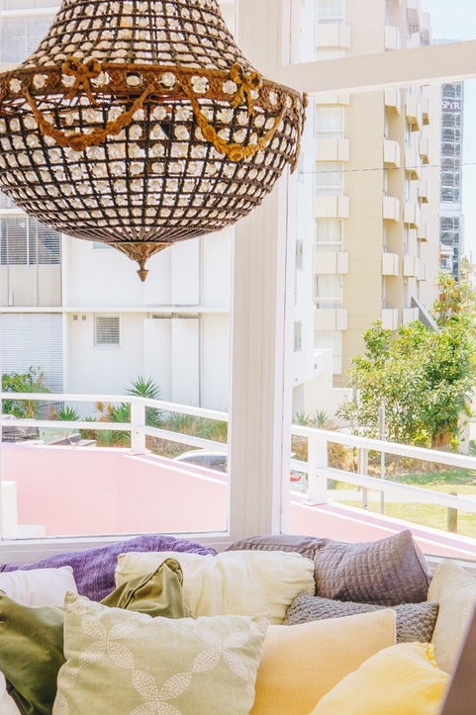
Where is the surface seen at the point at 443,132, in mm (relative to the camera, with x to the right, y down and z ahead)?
(564, -619, 2435)

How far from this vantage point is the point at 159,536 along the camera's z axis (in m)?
2.47

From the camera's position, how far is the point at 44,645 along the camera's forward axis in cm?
198

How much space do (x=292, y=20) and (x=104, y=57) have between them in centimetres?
145

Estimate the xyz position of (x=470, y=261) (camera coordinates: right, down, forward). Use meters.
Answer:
(0.63, -0.26, 2.43)

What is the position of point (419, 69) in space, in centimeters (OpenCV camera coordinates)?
(49, -78, 240)

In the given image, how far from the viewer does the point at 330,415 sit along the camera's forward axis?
2.65 meters

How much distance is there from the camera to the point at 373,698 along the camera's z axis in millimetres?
1725

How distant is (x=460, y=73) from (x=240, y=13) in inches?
26.6

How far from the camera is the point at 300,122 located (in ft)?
4.52

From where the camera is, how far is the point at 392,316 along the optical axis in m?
2.53

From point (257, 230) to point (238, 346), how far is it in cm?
35

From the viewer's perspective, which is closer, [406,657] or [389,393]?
[406,657]

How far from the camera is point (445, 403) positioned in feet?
8.14

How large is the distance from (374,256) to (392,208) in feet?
0.48

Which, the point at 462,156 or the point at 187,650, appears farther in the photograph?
the point at 462,156

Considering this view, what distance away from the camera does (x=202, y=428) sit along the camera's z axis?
2.73 meters

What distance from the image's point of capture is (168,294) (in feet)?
8.83

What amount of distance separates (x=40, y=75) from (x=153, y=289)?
4.99 ft

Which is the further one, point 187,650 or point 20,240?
point 20,240

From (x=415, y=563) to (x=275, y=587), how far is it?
1.17 ft
